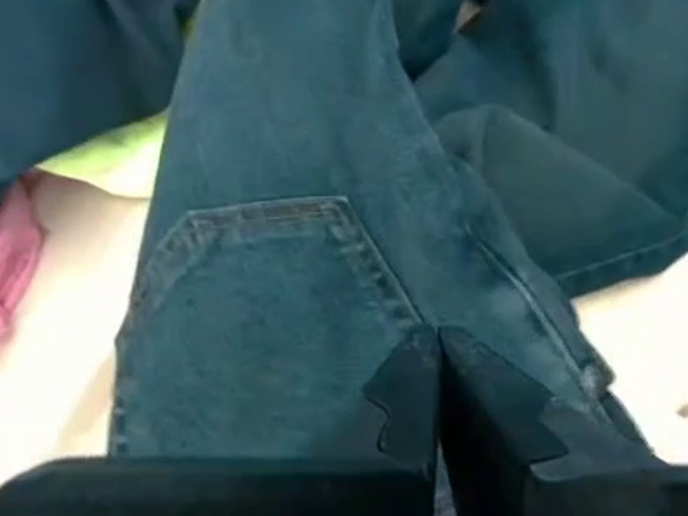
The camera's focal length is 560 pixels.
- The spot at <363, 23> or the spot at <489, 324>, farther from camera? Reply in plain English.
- Looking at the spot at <363, 23> and the spot at <489, 324>, the one further back is the spot at <363, 23>.
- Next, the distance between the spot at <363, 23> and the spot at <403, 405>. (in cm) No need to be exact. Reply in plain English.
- Straight-line distance, the spot at <363, 23> to the spot at <403, 405>: 21 centimeters.
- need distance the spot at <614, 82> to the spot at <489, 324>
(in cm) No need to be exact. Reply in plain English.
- The real-world distance between the spot at <614, 82> and the spot at <489, 324> is approximately 22 centimeters.
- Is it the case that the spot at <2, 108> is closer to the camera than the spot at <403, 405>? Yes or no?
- No
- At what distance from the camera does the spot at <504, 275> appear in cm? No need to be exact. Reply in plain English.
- In camera coordinates, the spot at <504, 275> has a depth of 20 centimeters.
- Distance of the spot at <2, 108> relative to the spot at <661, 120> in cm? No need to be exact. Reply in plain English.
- Measured in 3D, the distance from the spot at <661, 120> to the spot at <2, 108> is 35 centimeters.
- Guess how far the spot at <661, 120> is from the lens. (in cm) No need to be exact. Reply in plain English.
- The distance between the lens and the spot at <661, 120> is 32 centimeters.
